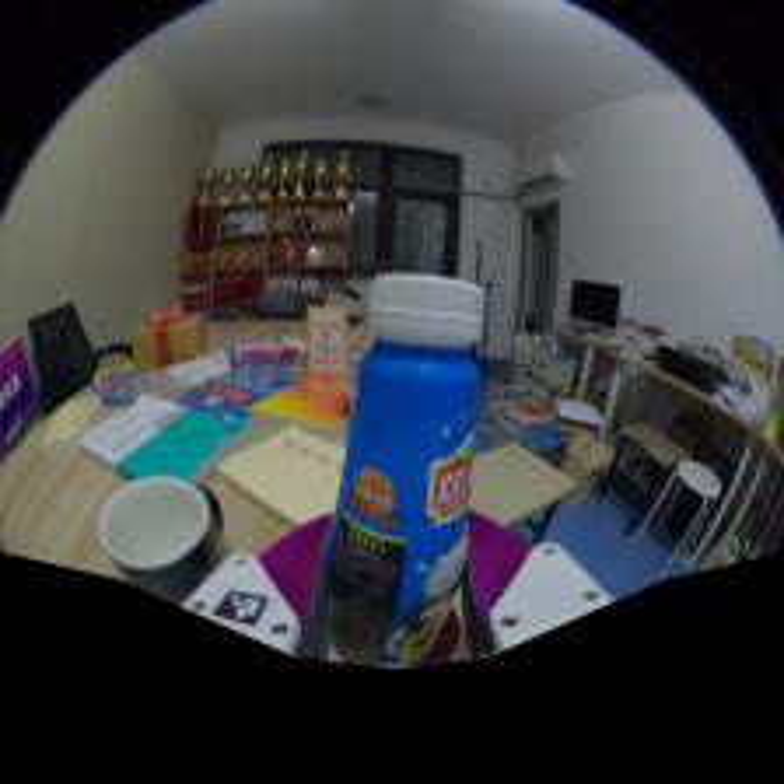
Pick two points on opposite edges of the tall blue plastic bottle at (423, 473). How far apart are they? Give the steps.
Actual size ≈ 3.9 cm
Opposite edges: (345, 460), (469, 481)
Size in pixels = √((469 − 345)² + (481 − 460)²) = 126 px
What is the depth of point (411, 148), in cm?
267.7
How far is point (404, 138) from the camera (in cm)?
259.6
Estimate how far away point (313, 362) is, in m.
0.701
